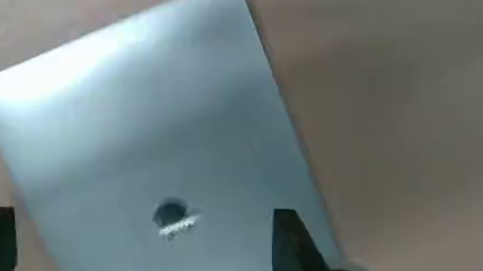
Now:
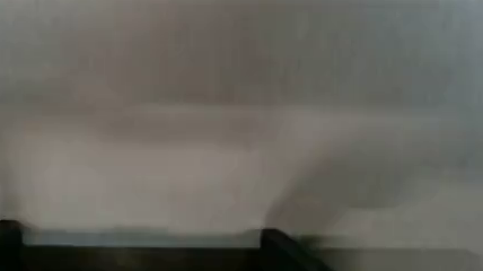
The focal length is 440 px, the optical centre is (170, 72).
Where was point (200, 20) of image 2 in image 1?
[161, 136]
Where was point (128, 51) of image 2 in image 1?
[141, 155]
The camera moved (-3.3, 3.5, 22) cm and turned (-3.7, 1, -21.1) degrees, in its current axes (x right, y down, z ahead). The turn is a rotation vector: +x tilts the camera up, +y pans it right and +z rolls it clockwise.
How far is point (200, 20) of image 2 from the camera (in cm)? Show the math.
In image 1: (161, 136)
Lens distortion: small
Corrected for the turn = (161, 136) rotated by (3.7, -1, 21.1) degrees = (136, 99)
Disparity in y = 99 - 20 = 79 px
Pixels from centre = 99 - 72 = 27 px
Depth = (focal length * move down - pixels from centre * move ahead) / disparity = (440 * 3.5 - 27 * 22) / 79 = (1540 - 594) / 79 = 946 / 79 = 12.0 cm
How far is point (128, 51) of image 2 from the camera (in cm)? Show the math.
In image 1: (141, 155)
Lens distortion: small
Corrected for the turn = (141, 155) rotated by (3.7, -1, 21.1) degrees = (111, 109)
Disparity in y = 109 - 51 = 58 px
Pixels from centre = 109 - 72 = 37 px
Depth = (focal length * move down - pixels from centre * move ahead) / disparity = (440 * 3.5 - 37 * 22) / 58 = (1540 - 814) / 58 = 726 / 58 = 12.5 cm
